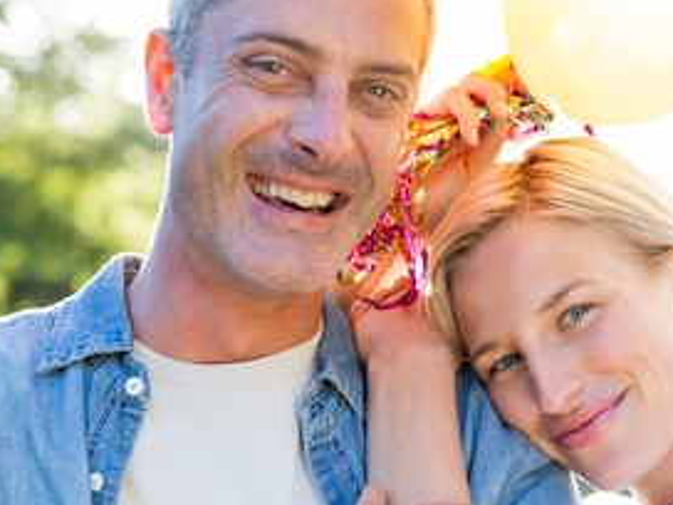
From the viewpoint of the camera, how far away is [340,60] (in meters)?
2.15

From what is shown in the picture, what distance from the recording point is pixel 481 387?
2.42 metres

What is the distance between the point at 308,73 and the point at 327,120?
0.08 meters

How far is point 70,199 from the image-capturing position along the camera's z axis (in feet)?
49.9

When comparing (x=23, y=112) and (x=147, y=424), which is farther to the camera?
(x=23, y=112)

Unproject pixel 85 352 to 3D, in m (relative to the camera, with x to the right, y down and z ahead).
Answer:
(-0.35, 0.14, 2.25)

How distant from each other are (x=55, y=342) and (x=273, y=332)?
0.31m

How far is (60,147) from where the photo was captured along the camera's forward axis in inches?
601

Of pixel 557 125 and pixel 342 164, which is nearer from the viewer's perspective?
pixel 342 164

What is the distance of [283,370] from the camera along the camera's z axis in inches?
91.5

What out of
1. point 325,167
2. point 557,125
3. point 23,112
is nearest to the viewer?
point 325,167

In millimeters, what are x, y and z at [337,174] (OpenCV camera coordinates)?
(2, -104, 2154)

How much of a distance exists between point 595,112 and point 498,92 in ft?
0.63

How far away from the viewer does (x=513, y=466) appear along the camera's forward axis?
2.29 m

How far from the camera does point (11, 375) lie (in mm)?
2228

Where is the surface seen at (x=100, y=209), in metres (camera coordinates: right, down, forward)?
(-2.25, -0.41, 15.38)

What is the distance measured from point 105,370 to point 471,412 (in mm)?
539

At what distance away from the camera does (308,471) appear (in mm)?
2264

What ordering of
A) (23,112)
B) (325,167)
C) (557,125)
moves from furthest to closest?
1. (23,112)
2. (557,125)
3. (325,167)

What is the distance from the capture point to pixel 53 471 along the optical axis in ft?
7.11

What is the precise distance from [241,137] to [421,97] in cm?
45

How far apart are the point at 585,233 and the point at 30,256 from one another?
489 inches
